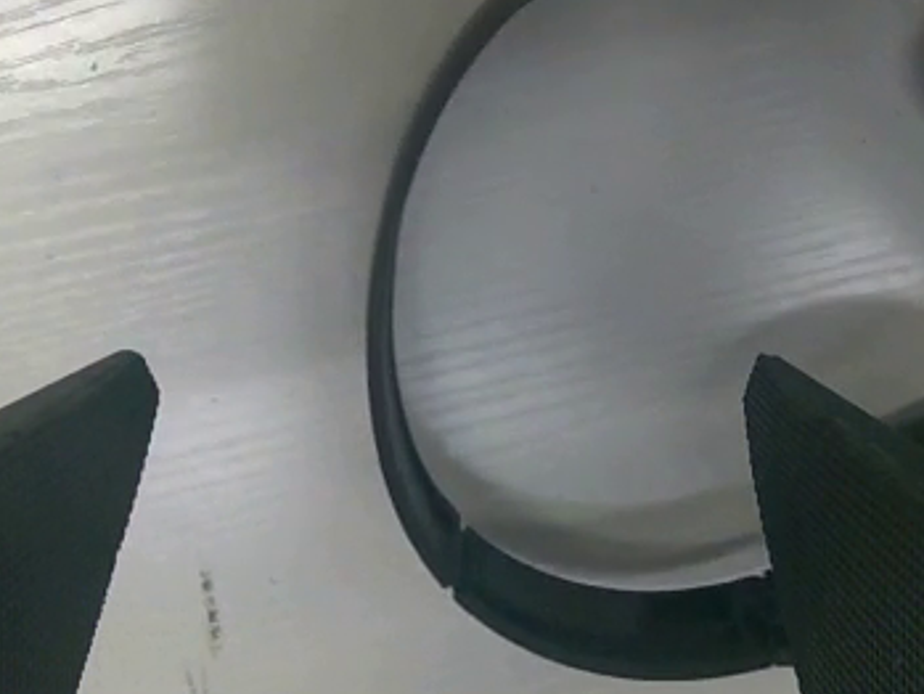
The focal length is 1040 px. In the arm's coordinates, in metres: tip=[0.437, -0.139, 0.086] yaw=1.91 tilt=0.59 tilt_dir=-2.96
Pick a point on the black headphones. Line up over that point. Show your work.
Black headphones: pixel (382, 305)
Going straight down, the gripper lands at: (421, 232)
Error right in the image ≈ -0.009 m
Error up in the image ≈ -0.016 m
Image right, in the arm's axes = (cos(yaw), sin(yaw)) = (cos(1.91), sin(1.91)) = (-0.333, 0.943)
Image up, in the arm's axes = (-sin(yaw), cos(yaw)) = (-0.943, -0.333)
Move = error right × image right + error up × image up = -0.009 × (-0.333, 0.943) + (-0.016) × (-0.943, -0.333) = (0.018, -0.003) m
Target = tip + move = (0.437, -0.139) + (0.018, -0.003) = (0.455, -0.142) m
Distance to move = √(0.018² + (-0.003)²) = 0.018 m
Lined up to begin with (within 0.02 m)? 0.018 < 0.02, so yes
